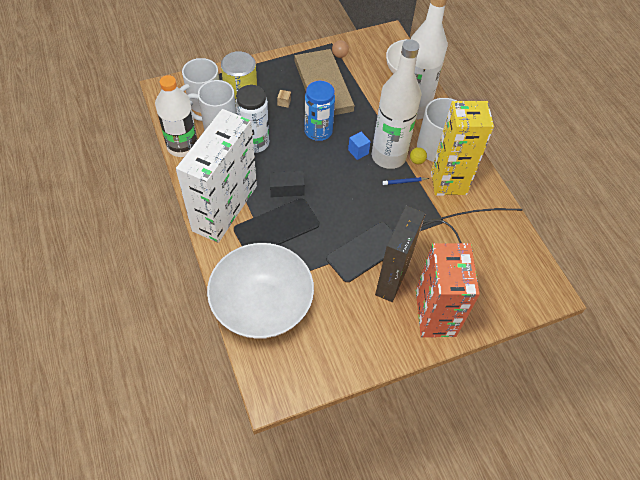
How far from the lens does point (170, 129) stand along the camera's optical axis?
127.7 centimetres

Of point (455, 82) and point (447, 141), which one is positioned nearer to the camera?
point (447, 141)

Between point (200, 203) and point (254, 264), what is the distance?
154 mm

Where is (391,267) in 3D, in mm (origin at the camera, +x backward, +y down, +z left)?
(-1087, 47, -123)

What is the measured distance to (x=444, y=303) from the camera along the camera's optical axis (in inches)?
40.68

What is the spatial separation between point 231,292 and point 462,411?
960mm

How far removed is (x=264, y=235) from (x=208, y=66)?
0.422m

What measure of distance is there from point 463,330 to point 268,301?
0.362m

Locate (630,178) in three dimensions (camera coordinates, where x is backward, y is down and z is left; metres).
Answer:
(-2.301, -0.223, -1.126)

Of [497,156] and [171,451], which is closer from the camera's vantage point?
[171,451]

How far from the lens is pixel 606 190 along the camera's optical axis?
226.8cm

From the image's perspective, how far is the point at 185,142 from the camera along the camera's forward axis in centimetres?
131.7

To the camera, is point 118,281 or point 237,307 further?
point 118,281

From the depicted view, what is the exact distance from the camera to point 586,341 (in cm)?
195.9

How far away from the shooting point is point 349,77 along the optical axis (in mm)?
1488

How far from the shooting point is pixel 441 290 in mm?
1009

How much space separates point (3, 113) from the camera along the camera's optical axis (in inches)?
92.91
